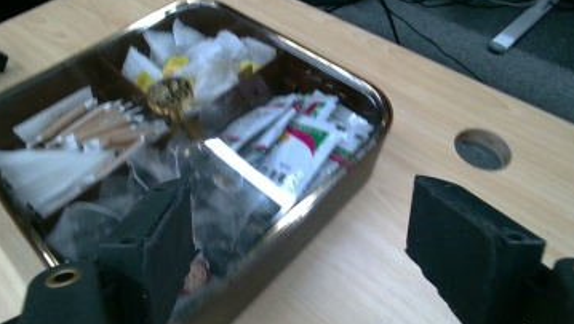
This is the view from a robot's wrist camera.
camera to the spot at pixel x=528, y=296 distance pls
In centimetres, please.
around 6.8 centimetres
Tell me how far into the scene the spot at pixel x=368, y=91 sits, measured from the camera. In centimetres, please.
around 28.1 centimetres
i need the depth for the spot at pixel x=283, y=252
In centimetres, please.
around 22.5 centimetres
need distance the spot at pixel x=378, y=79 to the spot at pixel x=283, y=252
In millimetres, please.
around 238 millimetres
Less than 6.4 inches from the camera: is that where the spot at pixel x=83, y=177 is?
no
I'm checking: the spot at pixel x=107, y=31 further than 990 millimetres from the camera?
no
